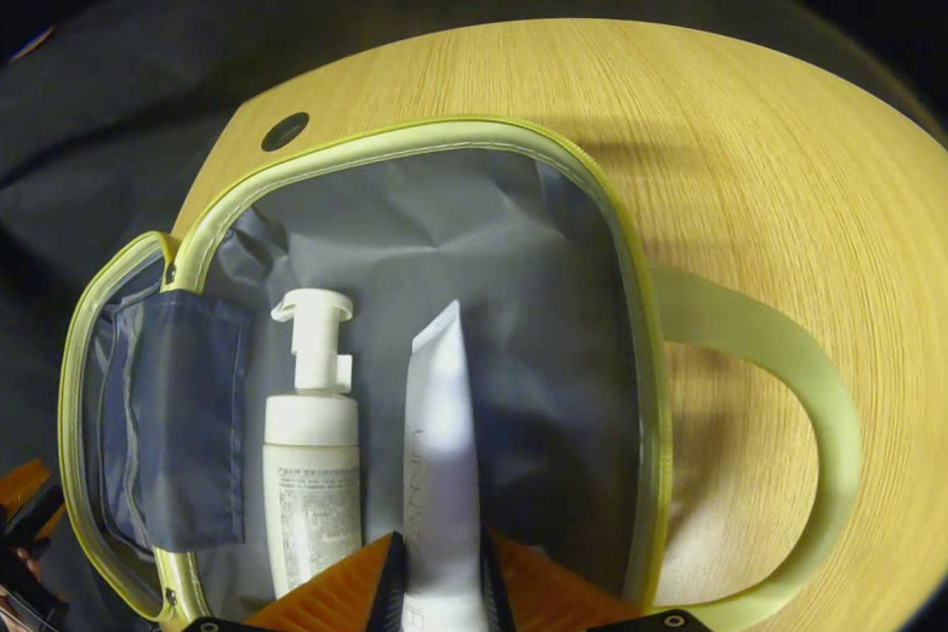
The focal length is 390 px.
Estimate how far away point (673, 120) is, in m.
0.143
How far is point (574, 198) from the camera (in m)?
0.130
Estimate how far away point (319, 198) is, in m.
0.168
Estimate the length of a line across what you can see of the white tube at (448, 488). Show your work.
Actual size ≈ 2.5 cm
Endpoints: (404, 492), (478, 487)
Size in pixels = √((478 - 404)² + (492 - 487)²) = 74 px
